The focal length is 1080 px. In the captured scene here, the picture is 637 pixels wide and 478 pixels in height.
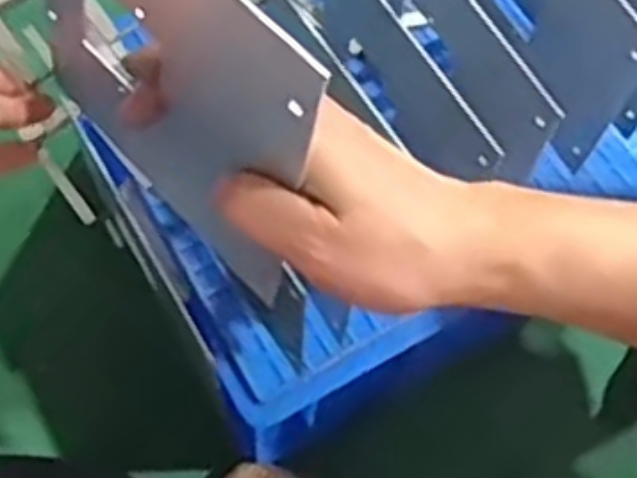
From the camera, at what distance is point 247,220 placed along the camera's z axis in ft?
1.26

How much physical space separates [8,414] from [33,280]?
0.433 ft

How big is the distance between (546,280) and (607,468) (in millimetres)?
619

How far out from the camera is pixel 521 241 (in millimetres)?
395

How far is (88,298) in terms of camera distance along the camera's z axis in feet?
3.41

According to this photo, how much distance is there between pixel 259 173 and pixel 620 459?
660 mm

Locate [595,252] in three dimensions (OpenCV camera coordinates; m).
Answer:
(0.099, 0.004, 0.394)

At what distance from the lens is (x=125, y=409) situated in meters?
1.02

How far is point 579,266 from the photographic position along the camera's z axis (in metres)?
0.39

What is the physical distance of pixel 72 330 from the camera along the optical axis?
102.2cm

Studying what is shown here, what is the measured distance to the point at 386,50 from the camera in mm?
628

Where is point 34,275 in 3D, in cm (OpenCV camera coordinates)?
(-27.0, 3.4, 101.7)

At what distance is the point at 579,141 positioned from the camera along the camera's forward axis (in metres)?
0.73

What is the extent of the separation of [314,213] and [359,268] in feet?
0.08

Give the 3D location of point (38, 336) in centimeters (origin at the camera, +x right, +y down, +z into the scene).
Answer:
(-26.1, 9.0, 100.1)

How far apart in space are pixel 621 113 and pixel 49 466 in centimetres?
43.0

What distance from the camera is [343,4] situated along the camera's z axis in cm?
61.6
